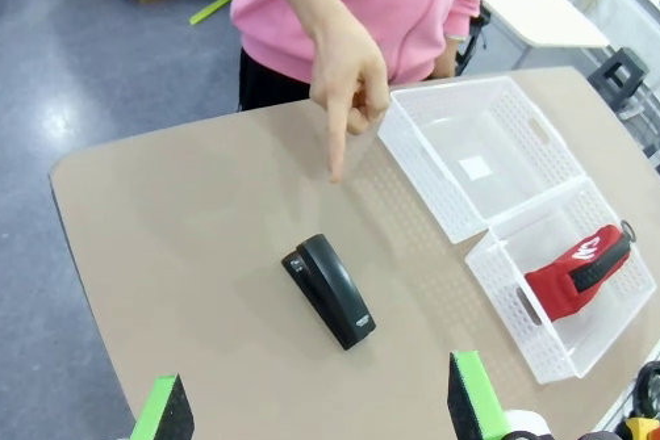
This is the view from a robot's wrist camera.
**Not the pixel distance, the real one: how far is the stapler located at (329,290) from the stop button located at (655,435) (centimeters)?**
68.8

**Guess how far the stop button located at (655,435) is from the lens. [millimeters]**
602

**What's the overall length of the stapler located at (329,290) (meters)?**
0.111

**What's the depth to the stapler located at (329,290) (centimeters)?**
46.3

